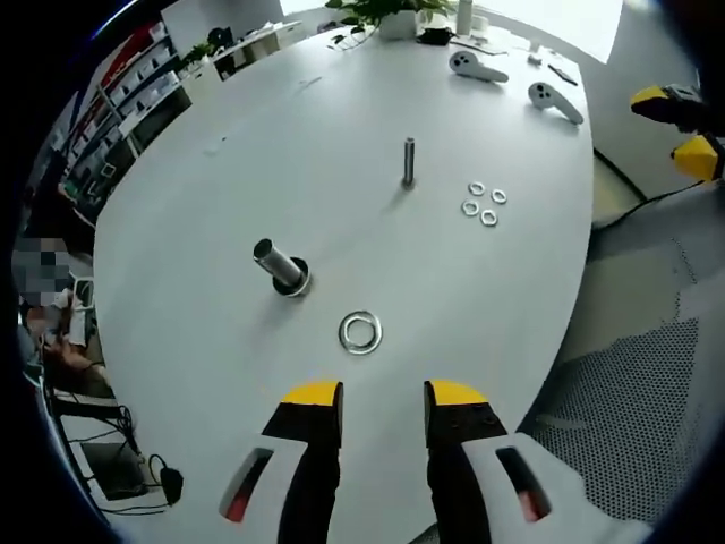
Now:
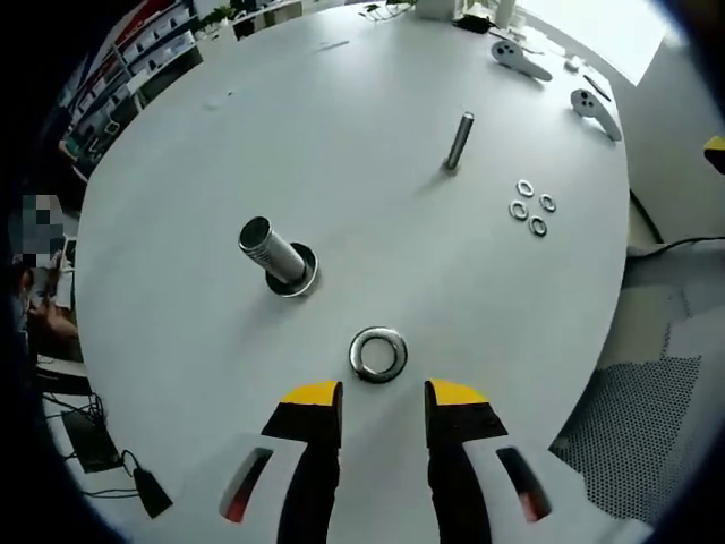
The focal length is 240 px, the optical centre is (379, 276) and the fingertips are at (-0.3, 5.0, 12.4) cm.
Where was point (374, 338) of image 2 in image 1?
[357, 320]
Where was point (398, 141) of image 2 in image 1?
[366, 166]
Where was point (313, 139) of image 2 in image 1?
[299, 173]
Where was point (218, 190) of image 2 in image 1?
[225, 222]
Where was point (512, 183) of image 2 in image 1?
[465, 186]
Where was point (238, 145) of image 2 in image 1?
[238, 183]
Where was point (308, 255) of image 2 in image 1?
[303, 265]
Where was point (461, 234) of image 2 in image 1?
[421, 235]
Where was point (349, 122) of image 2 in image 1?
[327, 154]
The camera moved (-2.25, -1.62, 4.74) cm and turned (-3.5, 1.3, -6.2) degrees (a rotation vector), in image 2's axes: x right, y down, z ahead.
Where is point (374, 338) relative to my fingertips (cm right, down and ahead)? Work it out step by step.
Match in image 1: (357, 320)
Lens distortion: small
With the camera's turn undone = (357, 320) rotated by (3.5, -1.3, 6.2) degrees = (348, 302)
Shift in y = 302 - 338 = -36 px
Pixels from centre = 302 - 276 = 26 px
Depth = (focal length * move down - pixels from centre * move ahead) / shift = (240 * (-1.62) - 26 * 4.74) / (-36) = (-388.8 - 123.24) / (-36) = -512.04 / (-36) = 14.2 cm
Right of the camera = (x - centre x) * depth / focal length = (374 - 379) * 14.2 / 240 = -0.3 cm
Down from the camera = (y - centre y) * depth / focal length = (338 - 276) * 14.2 / 240 = 3.7 cm
Offset = (right, down, depth) - fingertips = (-0.3, 3.7, 14.2) - (-0.3, 5.0, 12.4) = (0.0, -1.3, 1.8) cm
Between the fingers? no
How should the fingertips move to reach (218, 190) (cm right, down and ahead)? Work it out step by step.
Match in image 1: (225, 222)
Lens distortion: too large to triangulate
Depth: about 17.9 cm
Right of the camera: about -15.3 cm
Down from the camera: about -8.1 cm
Offset = (right, down, depth) - fingertips = (-15.3, -8.1, 17.9) - (-0.3, 5.0, 12.4) = (-15.0, -13.1, 5.5) cm
Between the fingers? no
